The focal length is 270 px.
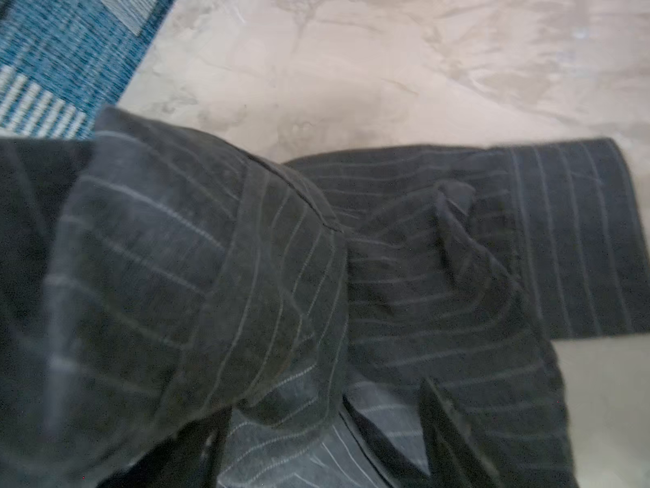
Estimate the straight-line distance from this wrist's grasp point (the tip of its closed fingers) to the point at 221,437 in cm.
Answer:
3.3

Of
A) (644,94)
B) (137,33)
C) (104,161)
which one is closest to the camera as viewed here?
(104,161)

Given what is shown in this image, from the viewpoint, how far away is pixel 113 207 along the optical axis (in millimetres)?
61

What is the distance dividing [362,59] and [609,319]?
0.24 metres

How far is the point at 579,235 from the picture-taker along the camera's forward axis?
0.14 m

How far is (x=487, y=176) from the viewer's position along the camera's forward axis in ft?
0.56

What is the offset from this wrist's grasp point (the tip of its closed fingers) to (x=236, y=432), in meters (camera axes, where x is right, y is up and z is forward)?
(-0.032, -0.016, 0.008)

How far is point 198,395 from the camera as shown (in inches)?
2.73

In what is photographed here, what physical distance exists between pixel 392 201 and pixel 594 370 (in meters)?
0.13

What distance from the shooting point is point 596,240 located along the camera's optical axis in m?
0.14

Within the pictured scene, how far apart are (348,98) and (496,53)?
0.358 feet

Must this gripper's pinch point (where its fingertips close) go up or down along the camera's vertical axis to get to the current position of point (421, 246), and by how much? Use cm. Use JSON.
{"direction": "up", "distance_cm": 4.8}

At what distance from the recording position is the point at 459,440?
68mm

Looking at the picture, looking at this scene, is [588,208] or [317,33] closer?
[588,208]

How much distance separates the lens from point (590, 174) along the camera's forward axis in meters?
0.15

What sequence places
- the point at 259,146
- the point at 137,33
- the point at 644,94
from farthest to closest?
1. the point at 137,33
2. the point at 259,146
3. the point at 644,94

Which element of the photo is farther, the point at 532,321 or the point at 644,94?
the point at 644,94

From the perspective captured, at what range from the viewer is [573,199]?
0.15 meters

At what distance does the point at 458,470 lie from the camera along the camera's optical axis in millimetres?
69

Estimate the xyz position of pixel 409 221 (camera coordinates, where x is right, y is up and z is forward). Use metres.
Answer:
(0.053, 0.013, 0.173)

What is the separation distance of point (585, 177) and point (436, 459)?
0.529ft

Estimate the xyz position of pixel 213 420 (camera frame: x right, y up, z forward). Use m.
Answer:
(-0.032, -0.048, 0.080)

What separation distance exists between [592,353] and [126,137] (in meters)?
0.21

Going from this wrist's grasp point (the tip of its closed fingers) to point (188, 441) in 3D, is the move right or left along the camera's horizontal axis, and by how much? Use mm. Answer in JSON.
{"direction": "left", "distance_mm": 32}

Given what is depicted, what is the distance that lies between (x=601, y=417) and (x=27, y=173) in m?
0.22

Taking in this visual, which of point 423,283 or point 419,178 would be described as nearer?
point 423,283

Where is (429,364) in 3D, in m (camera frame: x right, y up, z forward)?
(0.053, -0.057, 0.141)
